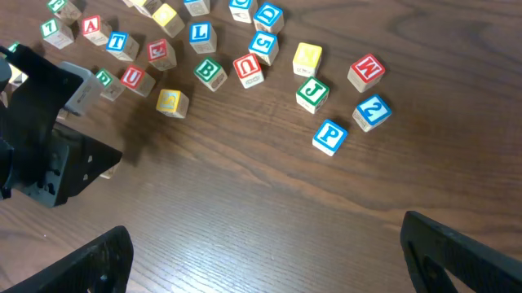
[request] Does the hand's line of travel pass the yellow block at <307, 58> at a distance of 3 centimetres or less?
[reply] No
[request] What's the forward offset of the yellow-faced cube at <173, 101> from the fingertips along the tool axis, in centimetres? Reply in plain English.
[reply] Something like 27.3 centimetres.
[request] How far away along the pointing direction is the yellow block at <307, 58> from the gripper fingertips, in centimetres? Reply in plain English.
[reply] 27.8 centimetres or so.
